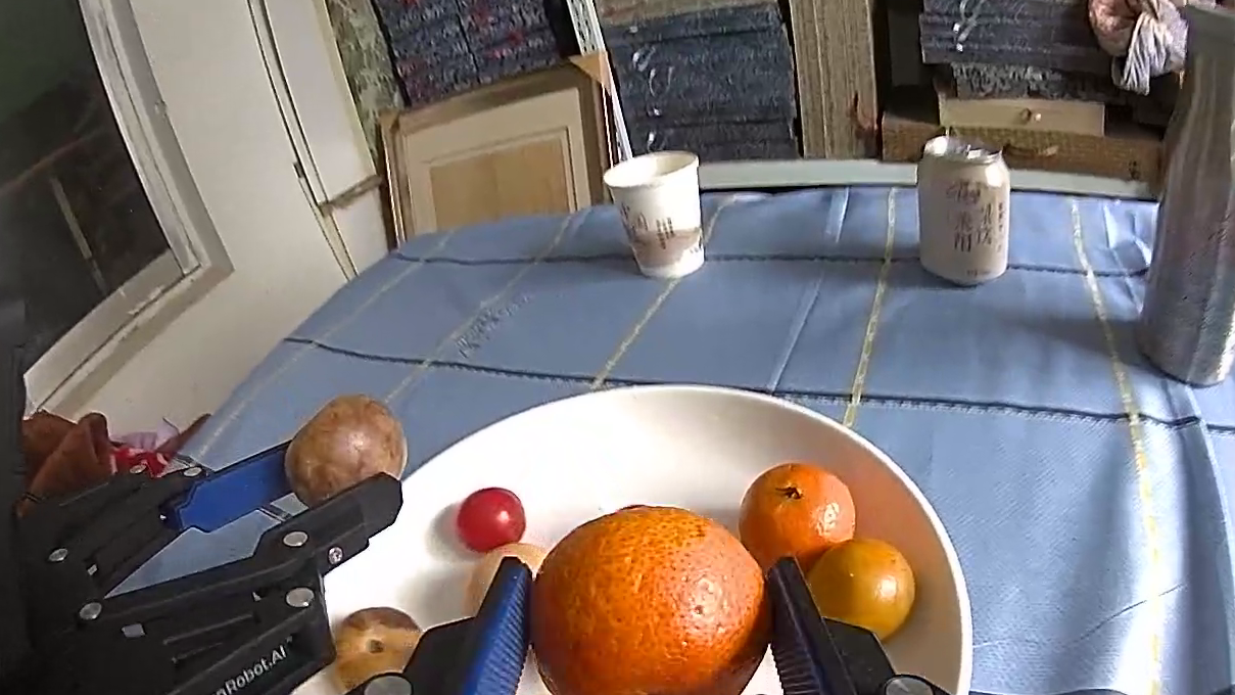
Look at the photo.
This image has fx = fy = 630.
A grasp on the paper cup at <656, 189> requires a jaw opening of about 0.058m.
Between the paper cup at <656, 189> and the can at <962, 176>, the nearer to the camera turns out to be the can.
